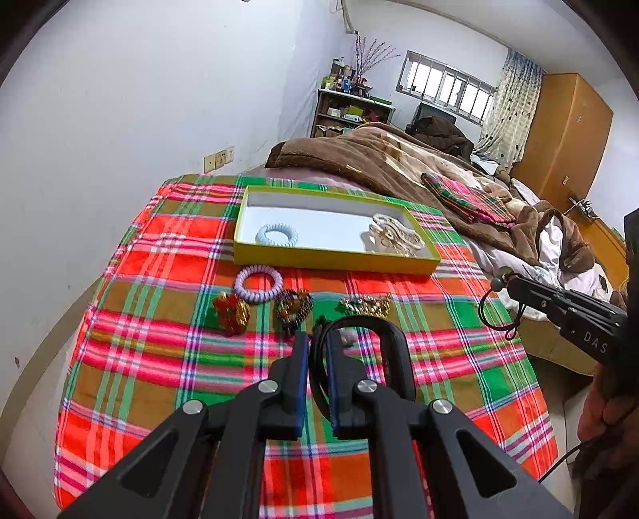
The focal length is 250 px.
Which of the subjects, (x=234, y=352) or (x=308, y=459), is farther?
(x=234, y=352)

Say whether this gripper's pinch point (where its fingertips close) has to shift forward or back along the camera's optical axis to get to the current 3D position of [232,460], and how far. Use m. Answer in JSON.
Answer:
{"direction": "back", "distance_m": 0.088}

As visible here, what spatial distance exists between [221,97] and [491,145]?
2.558 meters

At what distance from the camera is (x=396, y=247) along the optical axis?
330 millimetres

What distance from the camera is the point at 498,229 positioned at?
0.721 meters

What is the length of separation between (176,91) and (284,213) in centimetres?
83.9

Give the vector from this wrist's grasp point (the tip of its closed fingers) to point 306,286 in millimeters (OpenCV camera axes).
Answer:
(-10, -21, 145)

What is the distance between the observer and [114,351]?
6.51 inches

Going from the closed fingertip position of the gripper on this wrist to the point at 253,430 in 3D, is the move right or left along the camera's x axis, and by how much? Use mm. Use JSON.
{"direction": "left", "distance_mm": 16}

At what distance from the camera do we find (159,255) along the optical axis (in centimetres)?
26.0

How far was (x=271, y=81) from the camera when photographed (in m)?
1.179

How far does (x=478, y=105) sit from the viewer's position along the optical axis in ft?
5.608

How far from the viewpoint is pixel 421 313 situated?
280 mm

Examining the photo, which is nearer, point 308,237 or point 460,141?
point 308,237

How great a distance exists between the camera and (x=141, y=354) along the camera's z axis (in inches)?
6.89

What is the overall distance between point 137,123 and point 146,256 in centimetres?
73.1

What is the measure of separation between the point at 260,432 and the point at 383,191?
0.588 m

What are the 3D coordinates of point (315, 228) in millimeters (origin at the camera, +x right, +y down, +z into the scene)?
(0, -69, 359)

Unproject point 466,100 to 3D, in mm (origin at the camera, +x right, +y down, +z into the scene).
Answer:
(1614, -1855, 1743)

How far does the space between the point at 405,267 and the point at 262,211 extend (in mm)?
229

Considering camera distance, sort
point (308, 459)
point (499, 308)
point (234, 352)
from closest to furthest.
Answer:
point (308, 459) < point (234, 352) < point (499, 308)

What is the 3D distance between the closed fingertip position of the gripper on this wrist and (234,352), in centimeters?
10.8

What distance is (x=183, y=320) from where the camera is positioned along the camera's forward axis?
0.212 metres

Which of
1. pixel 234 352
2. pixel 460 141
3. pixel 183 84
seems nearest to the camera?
pixel 234 352

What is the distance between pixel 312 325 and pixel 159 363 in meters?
0.153

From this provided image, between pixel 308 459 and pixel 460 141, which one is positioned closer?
pixel 308 459

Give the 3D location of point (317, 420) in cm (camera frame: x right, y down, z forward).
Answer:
(0.2, 11.7, 17.3)
